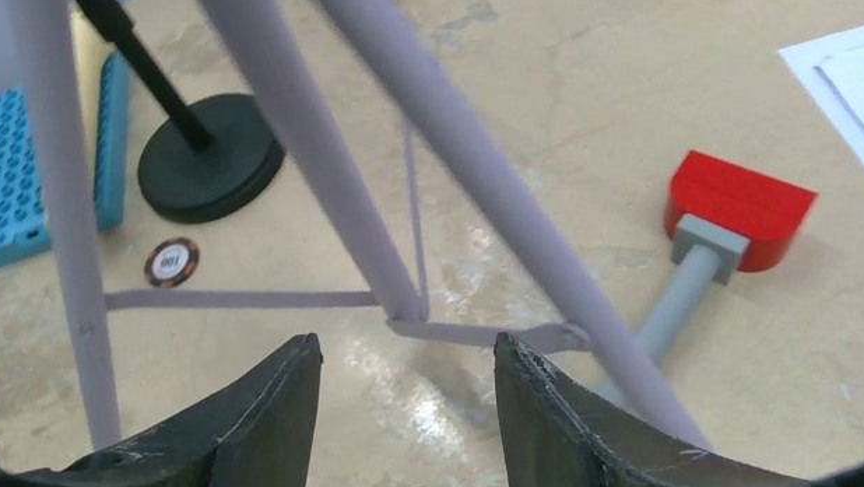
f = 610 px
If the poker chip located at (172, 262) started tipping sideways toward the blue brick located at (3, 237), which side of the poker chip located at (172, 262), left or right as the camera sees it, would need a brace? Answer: Left
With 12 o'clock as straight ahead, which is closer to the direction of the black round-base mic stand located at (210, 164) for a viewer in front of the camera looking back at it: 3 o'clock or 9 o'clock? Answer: 3 o'clock
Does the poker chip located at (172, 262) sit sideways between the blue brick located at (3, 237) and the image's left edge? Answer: No
